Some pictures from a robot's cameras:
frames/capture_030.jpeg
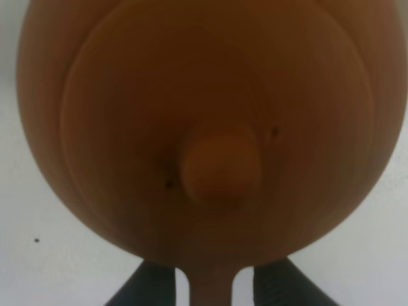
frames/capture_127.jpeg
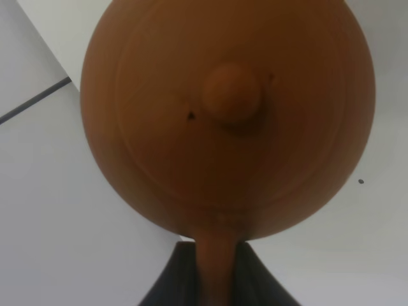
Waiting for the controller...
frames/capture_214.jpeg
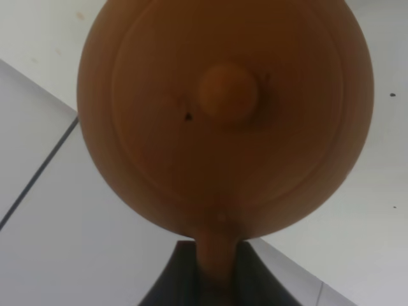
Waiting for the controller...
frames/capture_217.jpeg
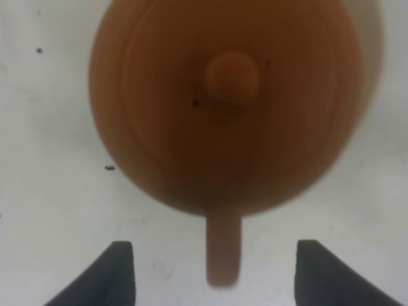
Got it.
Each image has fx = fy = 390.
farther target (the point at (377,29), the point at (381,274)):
the point at (381,274)
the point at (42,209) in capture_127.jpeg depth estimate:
303 mm
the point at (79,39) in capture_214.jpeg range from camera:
269 mm
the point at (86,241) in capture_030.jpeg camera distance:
183 mm
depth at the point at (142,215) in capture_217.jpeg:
190 mm
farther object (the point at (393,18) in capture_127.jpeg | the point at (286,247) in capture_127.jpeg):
the point at (286,247) in capture_127.jpeg
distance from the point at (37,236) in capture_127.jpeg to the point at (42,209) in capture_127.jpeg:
25 mm
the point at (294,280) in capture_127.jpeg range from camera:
287 mm
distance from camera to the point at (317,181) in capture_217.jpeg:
174 mm
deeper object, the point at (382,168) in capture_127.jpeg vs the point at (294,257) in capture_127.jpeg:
the point at (294,257) in capture_127.jpeg
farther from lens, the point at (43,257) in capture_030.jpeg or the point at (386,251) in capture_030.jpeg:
the point at (43,257) in capture_030.jpeg
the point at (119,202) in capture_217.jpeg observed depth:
191 mm
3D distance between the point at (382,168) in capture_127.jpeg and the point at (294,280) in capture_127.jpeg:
122 mm
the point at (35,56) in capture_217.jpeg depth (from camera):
175 mm
